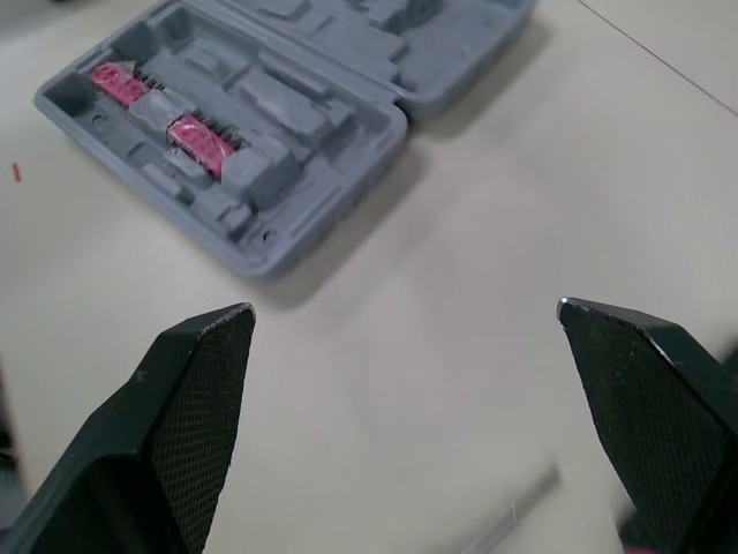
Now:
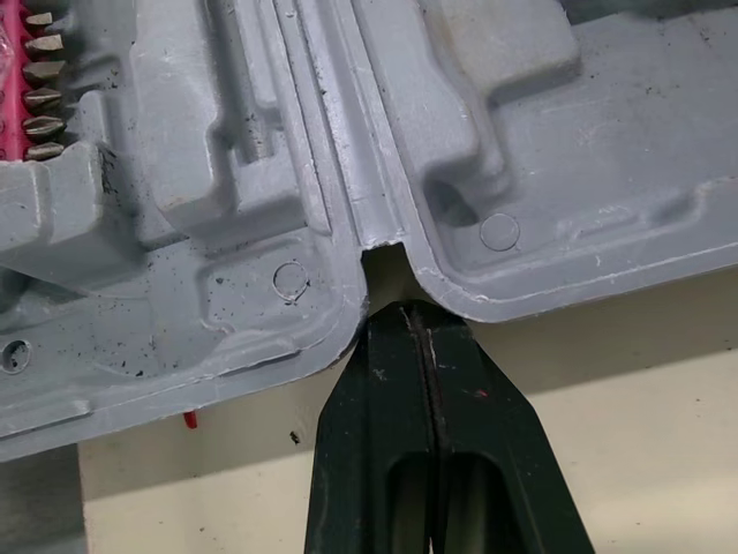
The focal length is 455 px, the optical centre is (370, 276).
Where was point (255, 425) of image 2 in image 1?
hidden
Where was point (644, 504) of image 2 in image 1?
[320, 420]
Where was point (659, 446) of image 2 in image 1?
[321, 392]
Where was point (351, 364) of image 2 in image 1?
on the gripper
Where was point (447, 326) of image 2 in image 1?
on the gripper
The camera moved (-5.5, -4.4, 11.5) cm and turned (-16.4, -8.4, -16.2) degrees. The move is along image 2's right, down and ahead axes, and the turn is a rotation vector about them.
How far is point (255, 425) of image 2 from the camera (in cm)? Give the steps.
Match in image 1: hidden, so can't triangulate
Depth ≈ 9.9 cm
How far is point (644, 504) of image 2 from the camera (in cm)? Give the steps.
Match in image 1: (320, 420)
Lens distortion: small
With the camera's turn undone = (320, 420) rotated by (16.4, 8.4, 16.2) degrees = (369, 277)
Shift in x = 369 - 644 = -275 px
Pixels from centre = 369 - 370 = -1 px
Depth = (focal length · move right - pixels from centre · move ahead) / shift = (455 · (-5.5) - (-1) · 11.5) / (-275) = (-2502.5 - (-11.5)) / (-275) = -2491 / (-275) = 9.1 cm
